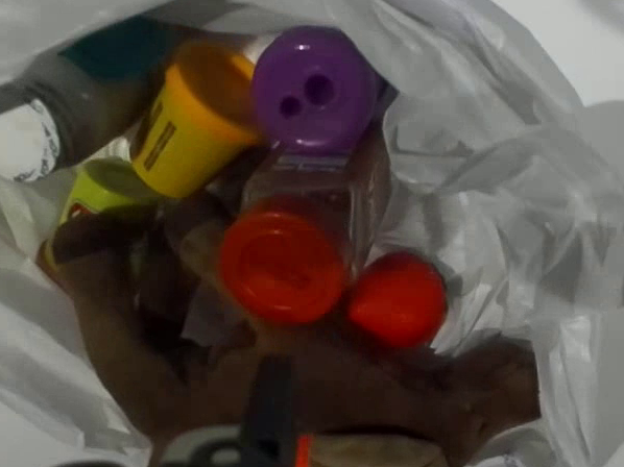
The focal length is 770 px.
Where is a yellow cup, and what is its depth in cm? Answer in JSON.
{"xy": [202, 129], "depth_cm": 30.3}
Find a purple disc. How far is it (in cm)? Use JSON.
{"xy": [313, 80], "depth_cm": 27.6}
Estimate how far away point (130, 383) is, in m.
0.32
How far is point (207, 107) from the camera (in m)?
0.30
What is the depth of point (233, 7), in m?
0.26
